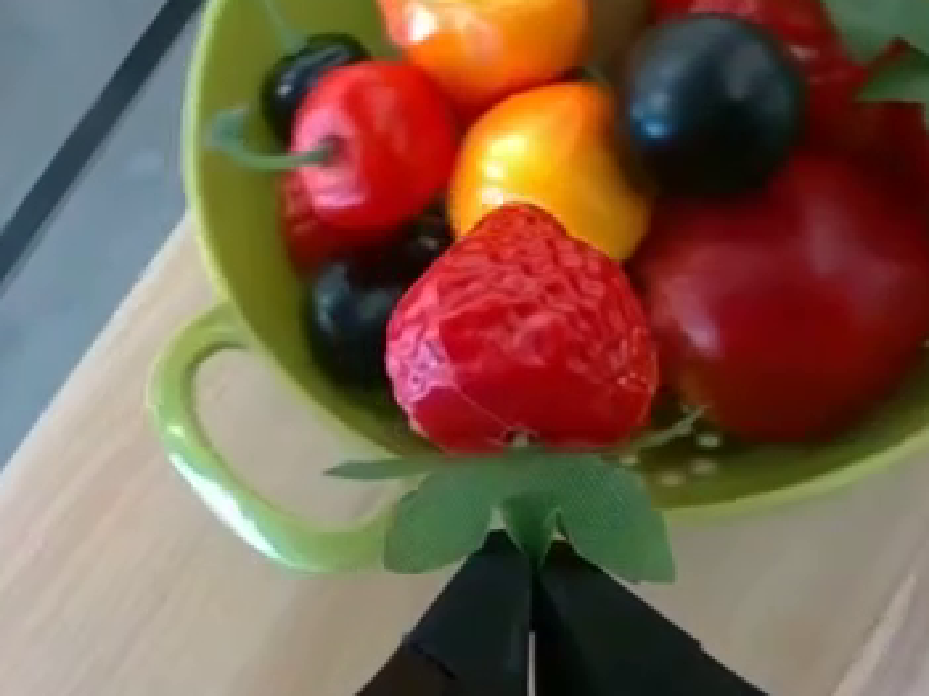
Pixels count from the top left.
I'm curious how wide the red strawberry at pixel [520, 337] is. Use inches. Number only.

1.2

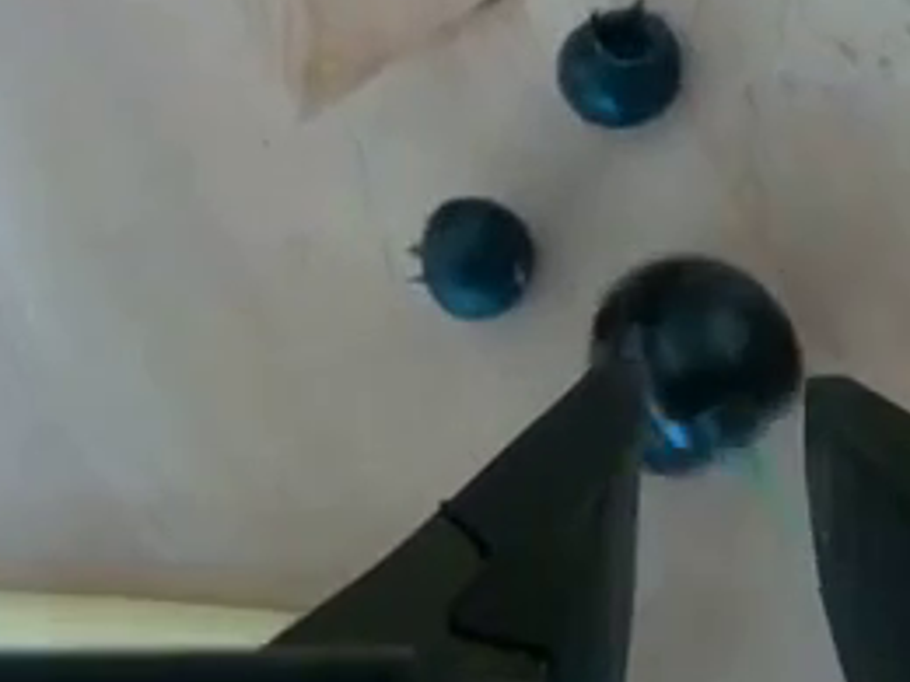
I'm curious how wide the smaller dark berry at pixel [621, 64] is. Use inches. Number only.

0.6

